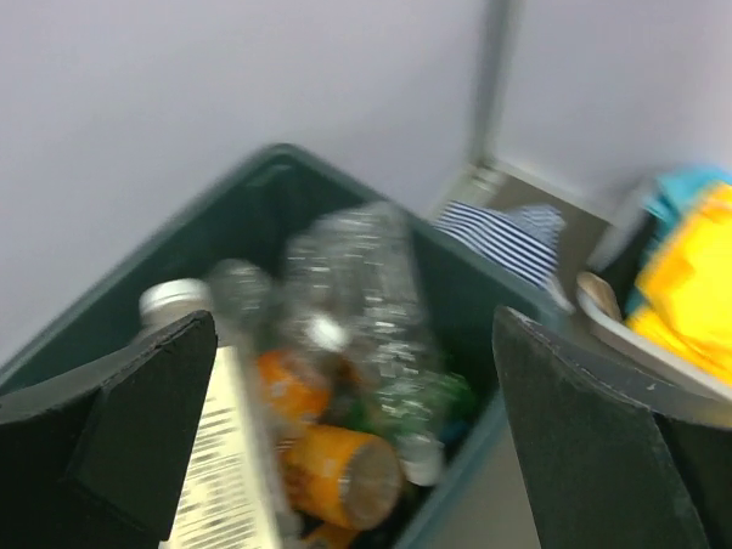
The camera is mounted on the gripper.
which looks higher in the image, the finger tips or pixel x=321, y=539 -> the finger tips
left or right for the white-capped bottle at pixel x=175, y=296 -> left
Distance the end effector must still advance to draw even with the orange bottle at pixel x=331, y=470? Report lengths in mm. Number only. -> 16
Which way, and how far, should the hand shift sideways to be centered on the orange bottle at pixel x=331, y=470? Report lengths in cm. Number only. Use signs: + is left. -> +1.3
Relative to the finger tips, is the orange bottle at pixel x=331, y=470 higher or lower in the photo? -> lower
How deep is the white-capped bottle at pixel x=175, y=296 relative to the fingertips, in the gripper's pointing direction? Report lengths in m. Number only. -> 0.106
